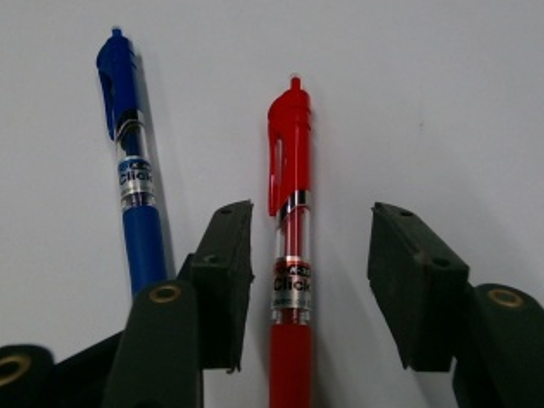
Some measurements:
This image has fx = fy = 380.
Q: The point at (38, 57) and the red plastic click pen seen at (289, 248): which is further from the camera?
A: The point at (38, 57)
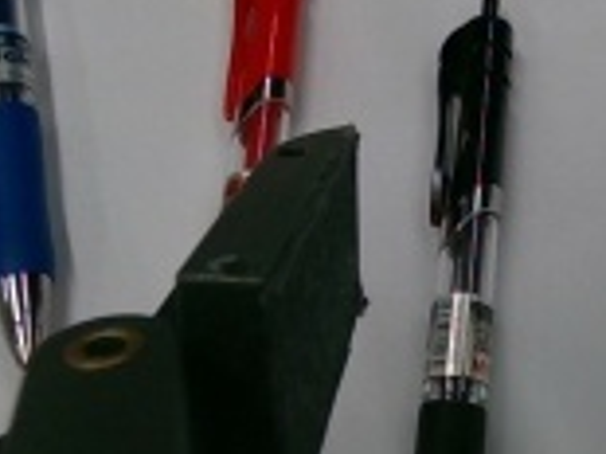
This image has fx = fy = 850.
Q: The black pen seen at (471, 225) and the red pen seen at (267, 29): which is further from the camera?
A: The red pen
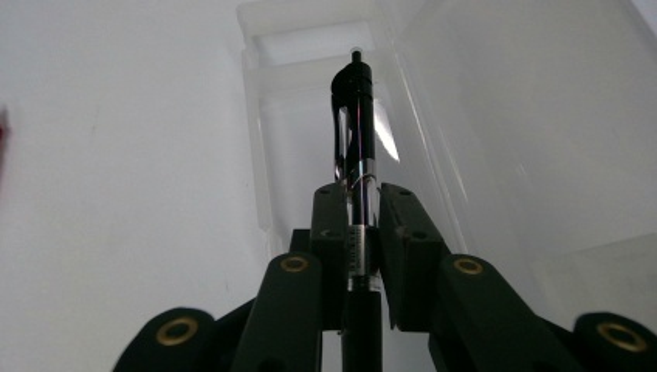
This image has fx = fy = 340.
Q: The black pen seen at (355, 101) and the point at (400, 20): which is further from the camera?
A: The point at (400, 20)
